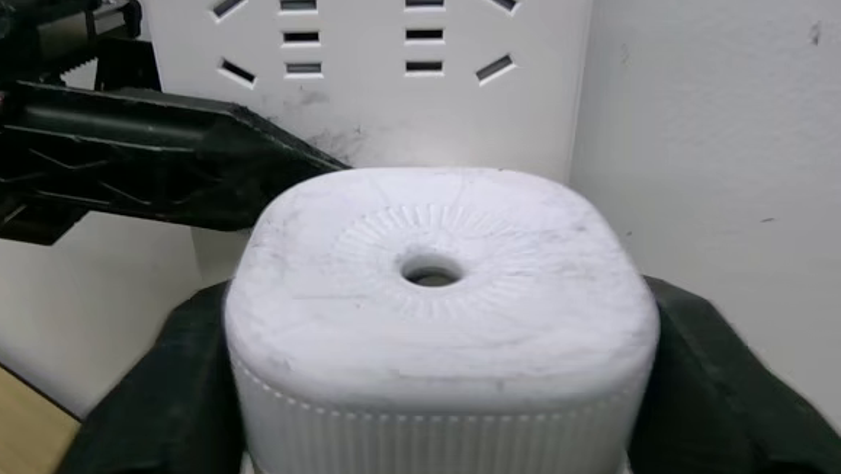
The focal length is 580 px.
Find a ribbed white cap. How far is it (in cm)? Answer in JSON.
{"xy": [461, 410], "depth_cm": 6.2}
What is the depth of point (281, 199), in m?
0.093
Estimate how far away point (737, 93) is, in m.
0.139
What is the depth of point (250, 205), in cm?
11.2
